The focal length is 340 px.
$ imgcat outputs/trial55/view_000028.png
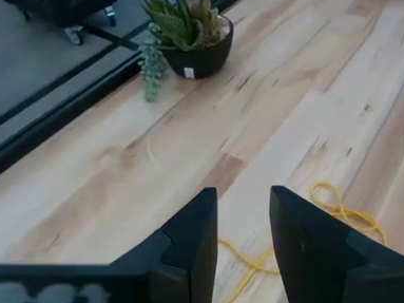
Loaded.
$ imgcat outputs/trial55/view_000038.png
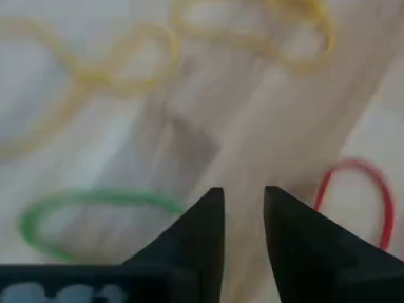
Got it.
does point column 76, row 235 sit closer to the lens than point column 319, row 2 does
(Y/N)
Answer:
Y
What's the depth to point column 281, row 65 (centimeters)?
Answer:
16.0 cm, roughly.
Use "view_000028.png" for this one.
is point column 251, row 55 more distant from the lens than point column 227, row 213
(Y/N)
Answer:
Y
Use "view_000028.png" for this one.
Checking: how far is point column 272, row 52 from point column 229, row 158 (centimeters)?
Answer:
21.4 cm or so.
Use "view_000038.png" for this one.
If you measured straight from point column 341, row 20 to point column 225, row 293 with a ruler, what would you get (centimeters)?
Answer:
Around 13.9 cm, point to point.
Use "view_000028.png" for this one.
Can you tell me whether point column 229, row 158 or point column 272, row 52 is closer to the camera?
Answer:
It looks like point column 229, row 158 is nearer.
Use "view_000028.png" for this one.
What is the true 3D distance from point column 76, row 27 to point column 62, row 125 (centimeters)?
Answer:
About 213.8 cm.
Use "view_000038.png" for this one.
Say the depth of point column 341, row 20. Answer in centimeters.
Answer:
About 16.7 cm.
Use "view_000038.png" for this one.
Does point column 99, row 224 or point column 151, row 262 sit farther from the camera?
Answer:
Point column 99, row 224 is the more distant one.
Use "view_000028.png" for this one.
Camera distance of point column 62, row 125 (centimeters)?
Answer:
I'd say 43.2 cm.
